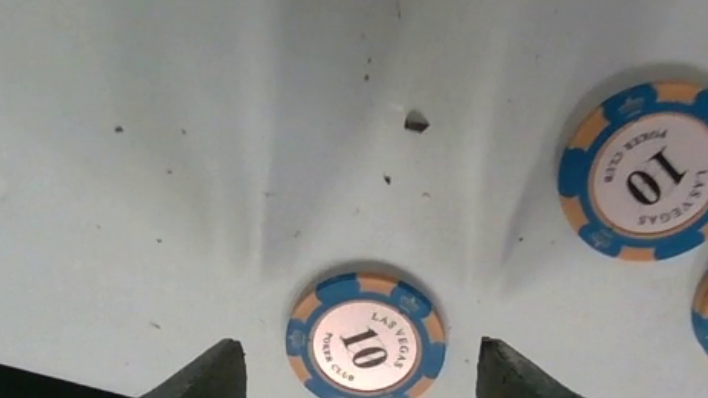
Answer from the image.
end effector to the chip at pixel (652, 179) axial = 2.4 centimeters.
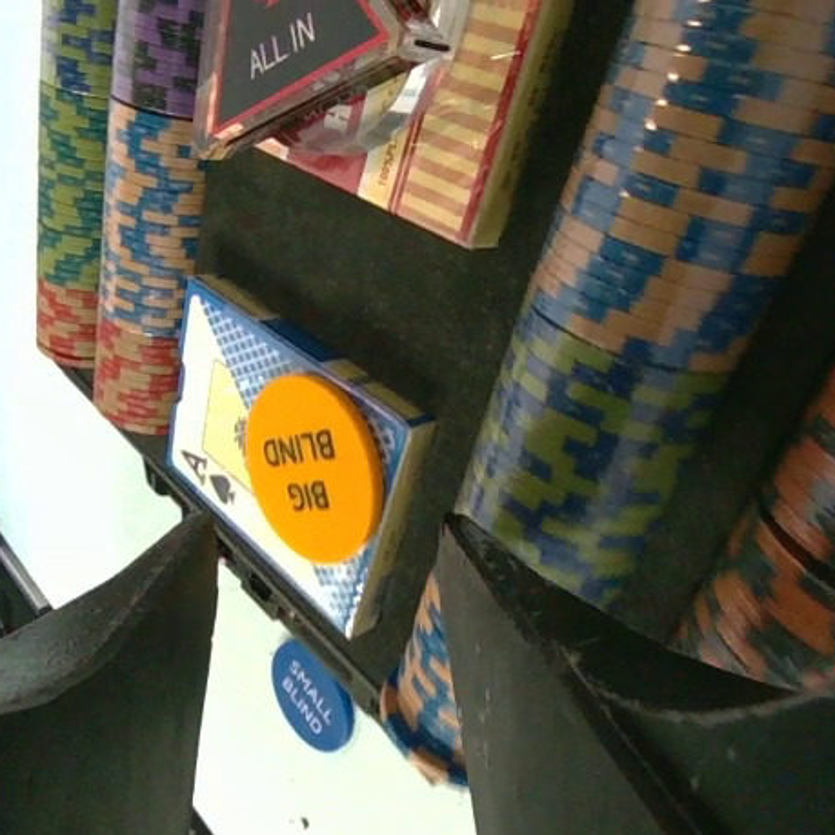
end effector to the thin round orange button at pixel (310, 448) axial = 3.9 centimeters.
